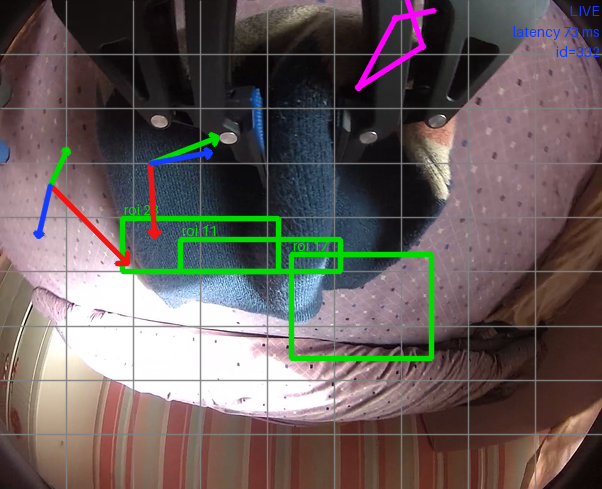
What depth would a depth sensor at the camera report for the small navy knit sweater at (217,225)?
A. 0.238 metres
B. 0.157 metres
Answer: B
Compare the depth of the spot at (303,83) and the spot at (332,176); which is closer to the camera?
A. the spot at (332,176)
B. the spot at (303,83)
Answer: B
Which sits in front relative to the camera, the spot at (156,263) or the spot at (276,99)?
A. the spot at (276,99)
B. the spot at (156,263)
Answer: A
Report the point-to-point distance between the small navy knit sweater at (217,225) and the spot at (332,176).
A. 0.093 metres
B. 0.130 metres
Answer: A
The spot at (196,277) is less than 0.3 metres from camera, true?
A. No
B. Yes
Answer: B
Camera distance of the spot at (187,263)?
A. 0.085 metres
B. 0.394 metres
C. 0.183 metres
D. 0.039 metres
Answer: C
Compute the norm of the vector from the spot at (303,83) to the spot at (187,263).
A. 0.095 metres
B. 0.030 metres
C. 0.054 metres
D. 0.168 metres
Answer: D
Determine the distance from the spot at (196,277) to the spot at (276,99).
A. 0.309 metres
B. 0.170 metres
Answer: B
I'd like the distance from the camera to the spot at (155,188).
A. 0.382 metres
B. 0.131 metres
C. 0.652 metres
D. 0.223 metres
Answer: B
